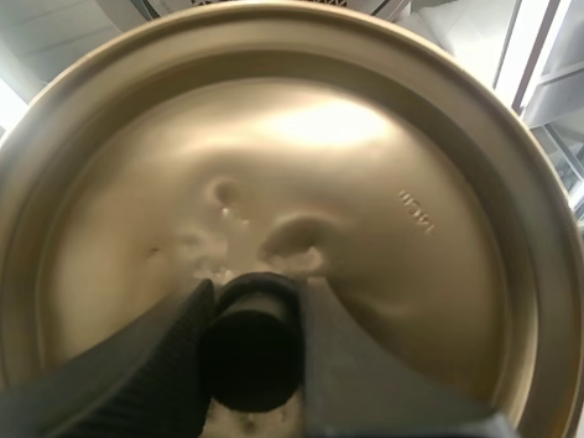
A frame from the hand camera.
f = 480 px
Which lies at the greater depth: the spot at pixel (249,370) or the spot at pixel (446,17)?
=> The spot at pixel (446,17).
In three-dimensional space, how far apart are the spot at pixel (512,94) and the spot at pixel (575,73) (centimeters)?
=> 44 cm.
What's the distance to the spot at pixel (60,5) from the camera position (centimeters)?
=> 209 cm.
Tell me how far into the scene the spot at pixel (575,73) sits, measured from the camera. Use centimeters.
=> 233 cm.
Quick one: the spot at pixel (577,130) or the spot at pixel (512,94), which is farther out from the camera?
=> The spot at pixel (577,130).
